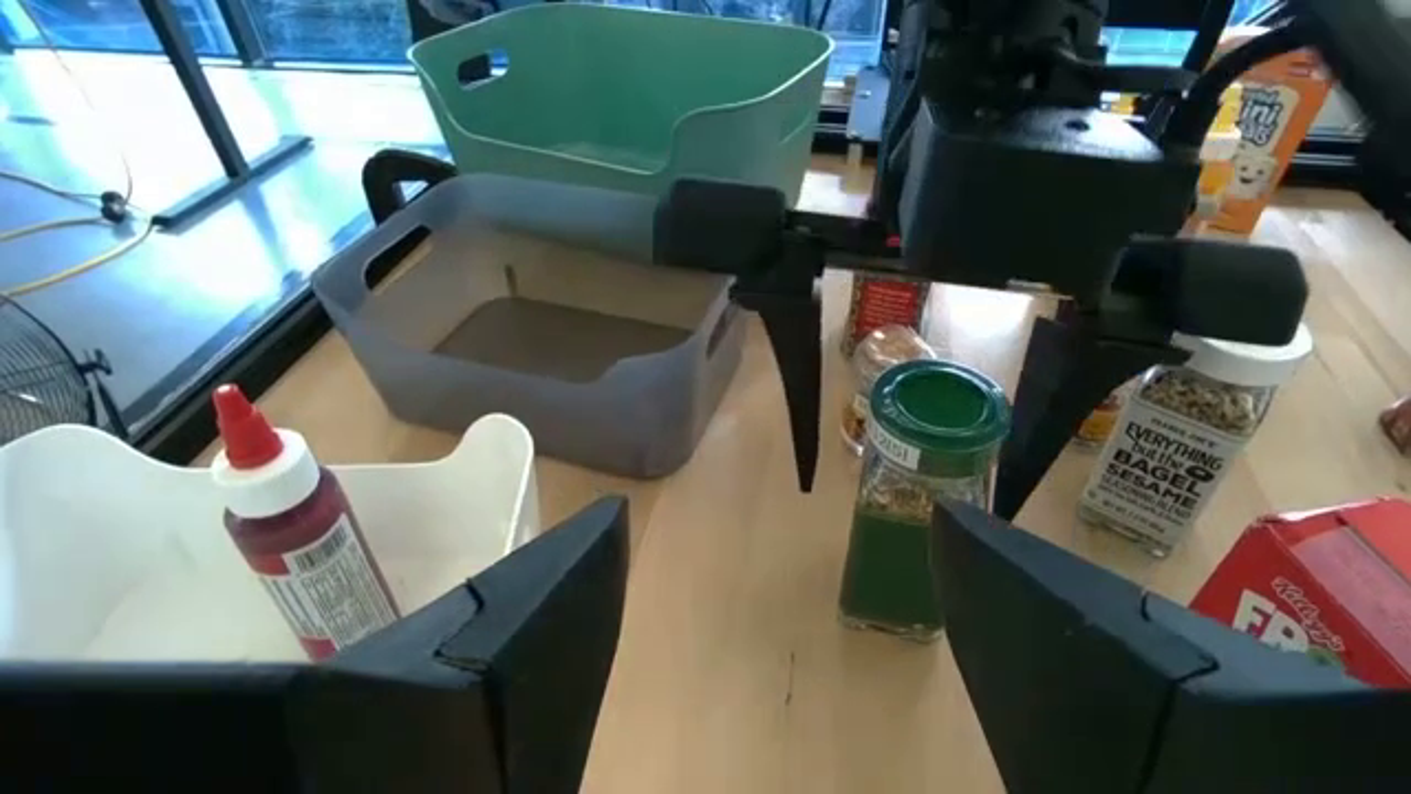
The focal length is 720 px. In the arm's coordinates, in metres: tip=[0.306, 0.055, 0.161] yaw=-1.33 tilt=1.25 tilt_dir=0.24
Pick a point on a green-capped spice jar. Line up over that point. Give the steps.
Green-capped spice jar: at (907, 501)
Spot straight below the gripper: below the picture
Offset right in the picture ≈ 0.053 m
Offset up in the picture ≈ 0.088 m
Picture right, in the arm's axes = (cos(yaw), sin(yaw)) = (cos(-1.33), sin(-1.33)) = (0.238, -0.971)
Picture up, in the arm's axes = (-sin(yaw), cos(yaw)) = (0.971, 0.238)
Move = offset right · picture right + offset up · picture up = 0.053 · (0.238, -0.971) + 0.088 · (0.971, 0.238) = (0.098, -0.031) m
New position = tip + move = (0.306, 0.055) + (0.098, -0.031) = (0.404, 0.024) m
Distance to move = √(0.098² + (-0.031)²) = 0.103 m
Lined up already (within 0.02 m)? 0.103 ≥ 0.02, so no
